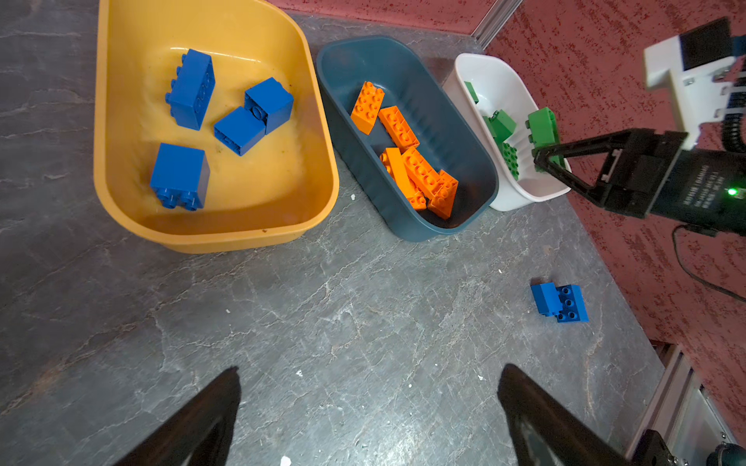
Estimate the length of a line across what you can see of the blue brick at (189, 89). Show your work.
Physical size ≈ 7.0 cm
Edge pixels: (178, 124), (202, 53)
Size in pixels = √((202 − 178)² + (124 − 53)²) = 75 px
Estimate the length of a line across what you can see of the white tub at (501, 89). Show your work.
Physical size ≈ 24.8 cm
Edge pixels: (473, 54), (531, 202)
Size in pixels = √((531 − 473)² + (202 − 54)²) = 159 px
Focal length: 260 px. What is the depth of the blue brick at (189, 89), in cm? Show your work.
Depth = focal length × physical size ÷ size in pixels = 260 × 7.0 ÷ 75 = 24.3 cm
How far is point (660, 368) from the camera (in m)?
0.454
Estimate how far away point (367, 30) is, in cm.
43.9
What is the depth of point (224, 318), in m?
0.223
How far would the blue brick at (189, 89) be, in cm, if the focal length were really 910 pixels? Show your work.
Depth = focal length × physical size ÷ size in pixels = 910 × 7.0 ÷ 75 = 84.9 cm
